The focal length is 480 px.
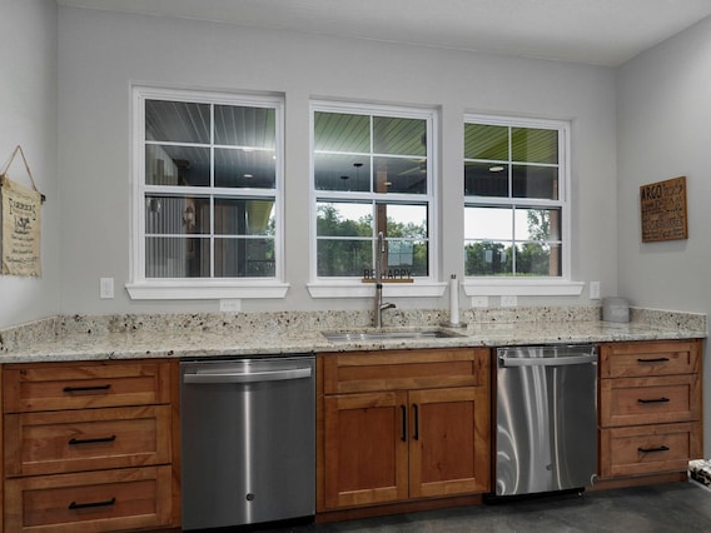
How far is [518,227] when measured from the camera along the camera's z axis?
351 cm

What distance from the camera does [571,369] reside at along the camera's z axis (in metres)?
2.65

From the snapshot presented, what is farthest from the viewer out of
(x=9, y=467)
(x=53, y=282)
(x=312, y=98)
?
(x=312, y=98)

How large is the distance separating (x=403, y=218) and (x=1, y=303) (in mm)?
2290

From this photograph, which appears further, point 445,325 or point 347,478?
point 445,325

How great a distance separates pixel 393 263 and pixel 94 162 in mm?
1930

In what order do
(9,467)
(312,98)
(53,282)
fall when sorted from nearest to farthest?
(9,467) < (53,282) < (312,98)

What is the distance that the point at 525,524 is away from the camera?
242cm

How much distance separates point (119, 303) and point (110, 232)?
0.42 metres

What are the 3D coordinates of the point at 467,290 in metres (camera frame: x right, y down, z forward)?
(0.76, 0.17, 3.25)

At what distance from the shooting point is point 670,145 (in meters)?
3.09

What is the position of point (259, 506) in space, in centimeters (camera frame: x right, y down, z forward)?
(-46, 114, 225)

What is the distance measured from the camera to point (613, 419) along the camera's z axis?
275 cm

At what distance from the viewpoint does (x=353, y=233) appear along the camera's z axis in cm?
319

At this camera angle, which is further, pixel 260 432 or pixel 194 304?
pixel 194 304

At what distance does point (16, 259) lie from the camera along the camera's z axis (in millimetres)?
2132

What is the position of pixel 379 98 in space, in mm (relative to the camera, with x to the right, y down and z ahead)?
(159, -1101, 3115)

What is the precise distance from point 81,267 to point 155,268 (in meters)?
0.39

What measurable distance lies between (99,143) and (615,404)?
10.9 ft

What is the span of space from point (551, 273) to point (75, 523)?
325 centimetres

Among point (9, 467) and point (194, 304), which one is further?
point (194, 304)

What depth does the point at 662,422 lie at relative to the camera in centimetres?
283

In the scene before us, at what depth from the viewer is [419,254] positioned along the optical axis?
3.30m
